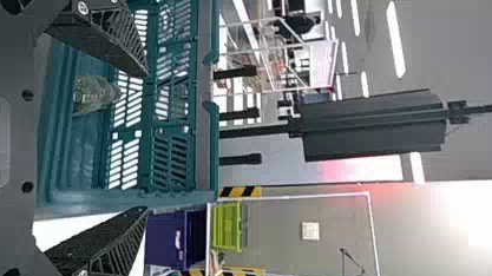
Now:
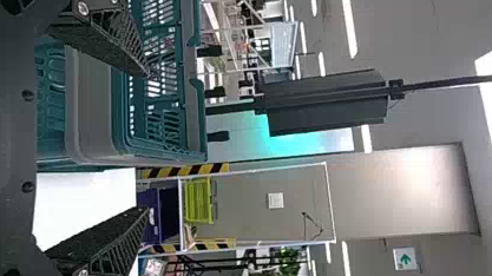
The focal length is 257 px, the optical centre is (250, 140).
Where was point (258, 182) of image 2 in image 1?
[292, 209]
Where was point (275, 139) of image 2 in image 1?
[312, 164]
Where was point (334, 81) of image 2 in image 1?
[381, 103]
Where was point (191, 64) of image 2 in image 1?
[206, 84]
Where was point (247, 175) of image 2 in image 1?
[280, 201]
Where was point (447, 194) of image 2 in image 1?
out of view
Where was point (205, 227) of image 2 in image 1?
[234, 255]
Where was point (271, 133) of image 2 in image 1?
[307, 158]
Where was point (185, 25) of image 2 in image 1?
[202, 40]
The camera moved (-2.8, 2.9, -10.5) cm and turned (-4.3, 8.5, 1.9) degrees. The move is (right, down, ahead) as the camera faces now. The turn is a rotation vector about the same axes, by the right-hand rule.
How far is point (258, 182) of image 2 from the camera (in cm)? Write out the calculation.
In image 1: (292, 209)
Lens distortion: small
Corrected for the turn = (292, 209) rotated by (4.3, -8.5, -1.9) degrees = (255, 187)
Disparity in y = 187 - 182 = 5 px, too small to triangulate
Depth ≈ 217.8 cm
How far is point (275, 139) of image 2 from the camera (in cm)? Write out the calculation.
In image 1: (312, 164)
Lens distortion: small
Corrected for the turn = (312, 164) rotated by (4.3, -8.5, -1.9) degrees = (273, 143)
Disparity in y = 143 - 139 = 4 px, too small to triangulate
Depth ≈ 223.8 cm
